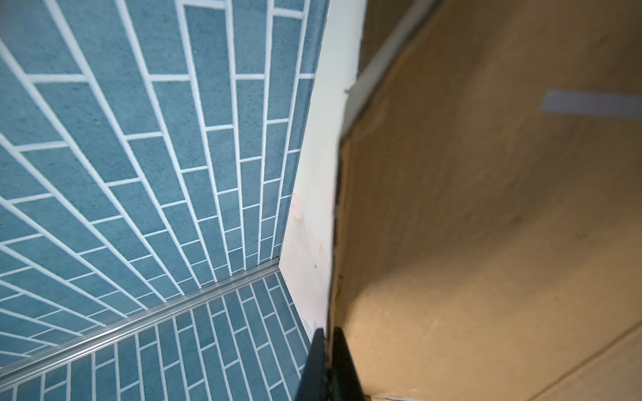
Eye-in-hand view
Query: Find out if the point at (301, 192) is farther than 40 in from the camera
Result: No
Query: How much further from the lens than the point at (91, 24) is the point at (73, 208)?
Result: 4.1 in
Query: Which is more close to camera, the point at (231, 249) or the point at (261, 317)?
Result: The point at (231, 249)
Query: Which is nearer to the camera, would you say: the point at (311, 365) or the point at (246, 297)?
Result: The point at (311, 365)
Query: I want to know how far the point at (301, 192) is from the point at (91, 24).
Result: 11.2 in
